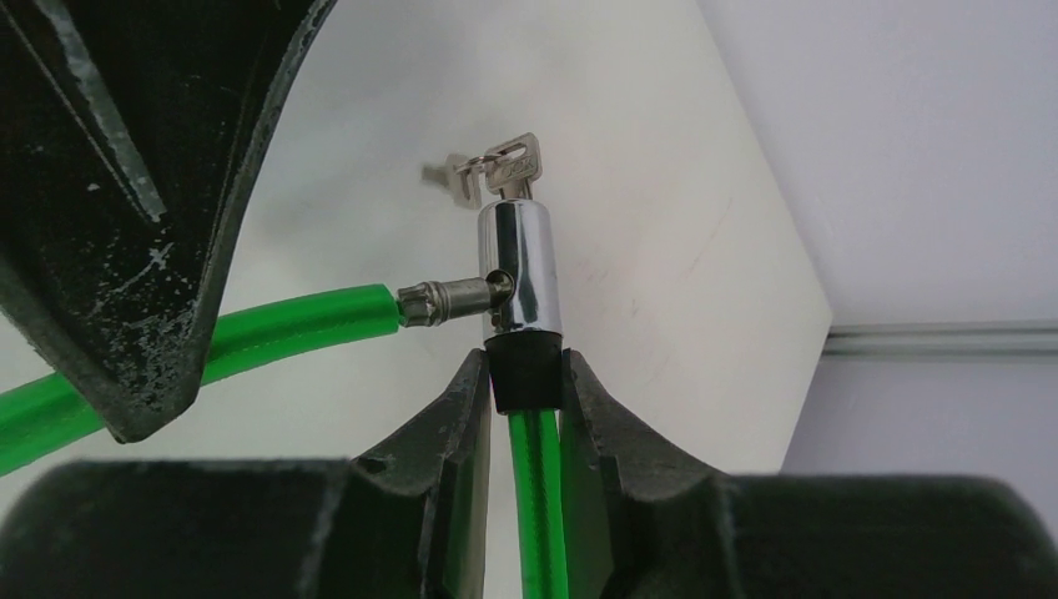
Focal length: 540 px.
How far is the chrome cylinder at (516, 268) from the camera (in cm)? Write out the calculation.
Actual size ≈ 2.1 cm
Opposite edges: (480, 271), (556, 265)
Size in pixels = sqrt((556 - 480)^2 + (271 - 265)^2) = 76 px
Distance = focal length * actual size / size in pixels = 540 * 2.1 / 76 = 14.9 cm
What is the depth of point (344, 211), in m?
0.246
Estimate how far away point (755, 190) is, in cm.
50.9
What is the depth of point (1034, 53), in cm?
37.8
